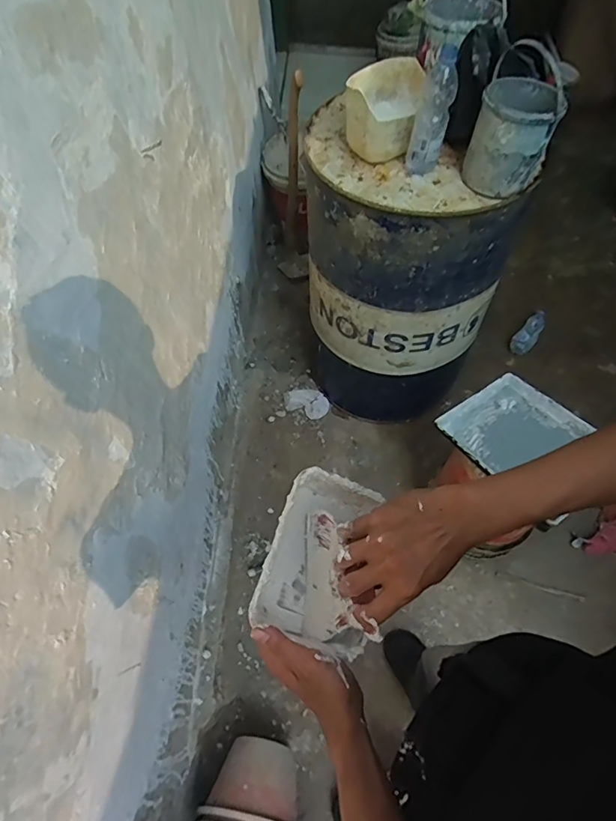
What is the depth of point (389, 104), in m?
0.979
